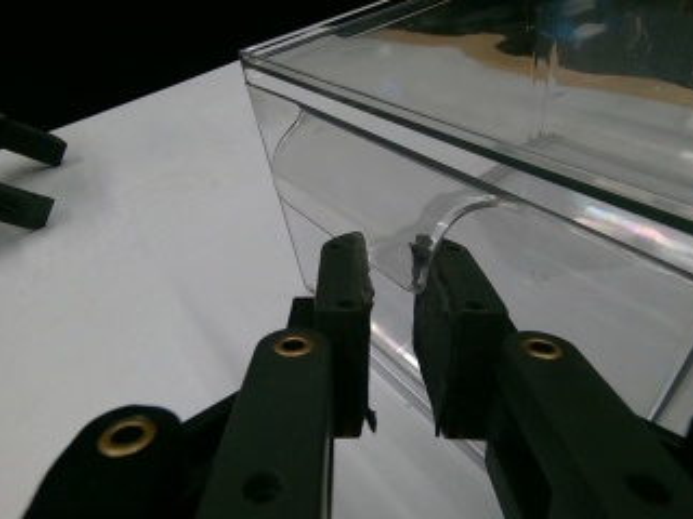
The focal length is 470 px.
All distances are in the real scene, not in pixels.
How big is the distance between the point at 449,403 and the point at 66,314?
0.23m

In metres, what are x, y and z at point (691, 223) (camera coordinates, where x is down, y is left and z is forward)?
(-0.005, -0.048, 0.065)

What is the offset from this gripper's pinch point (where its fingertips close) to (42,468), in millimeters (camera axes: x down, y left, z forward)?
(74, 128, 70)

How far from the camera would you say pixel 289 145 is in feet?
0.54

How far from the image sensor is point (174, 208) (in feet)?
1.02

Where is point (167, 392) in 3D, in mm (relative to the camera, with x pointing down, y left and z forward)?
(57, 76, 200)

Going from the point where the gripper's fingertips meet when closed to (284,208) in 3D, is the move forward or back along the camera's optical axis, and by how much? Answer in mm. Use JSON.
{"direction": "forward", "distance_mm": 82}

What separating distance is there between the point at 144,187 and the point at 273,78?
22.8 centimetres

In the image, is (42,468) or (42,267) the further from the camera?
(42,267)

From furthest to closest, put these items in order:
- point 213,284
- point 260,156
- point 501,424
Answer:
1. point 260,156
2. point 213,284
3. point 501,424

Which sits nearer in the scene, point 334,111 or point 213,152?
point 334,111

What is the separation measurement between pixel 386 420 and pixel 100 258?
203 millimetres

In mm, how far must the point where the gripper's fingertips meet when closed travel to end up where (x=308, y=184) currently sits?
69

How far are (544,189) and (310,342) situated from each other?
4.7 centimetres

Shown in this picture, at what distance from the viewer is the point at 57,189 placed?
0.36 m

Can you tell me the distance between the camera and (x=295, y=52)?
165 mm

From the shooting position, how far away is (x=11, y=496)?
17.5 centimetres

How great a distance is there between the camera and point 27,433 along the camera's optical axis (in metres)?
0.20

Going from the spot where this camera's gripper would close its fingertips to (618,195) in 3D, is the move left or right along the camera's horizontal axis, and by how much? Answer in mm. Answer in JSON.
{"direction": "right", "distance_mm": 29}

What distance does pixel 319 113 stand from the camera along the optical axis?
0.12m

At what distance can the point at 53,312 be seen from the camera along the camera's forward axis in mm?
251

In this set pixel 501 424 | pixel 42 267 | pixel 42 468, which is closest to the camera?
pixel 501 424

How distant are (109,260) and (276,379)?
251 millimetres

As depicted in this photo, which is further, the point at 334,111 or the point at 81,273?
the point at 81,273

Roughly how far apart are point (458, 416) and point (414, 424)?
0.10 m

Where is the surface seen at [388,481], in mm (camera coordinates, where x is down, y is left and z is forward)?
(75, -14, 159)

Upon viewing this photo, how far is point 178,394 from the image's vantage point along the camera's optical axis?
0.20 meters
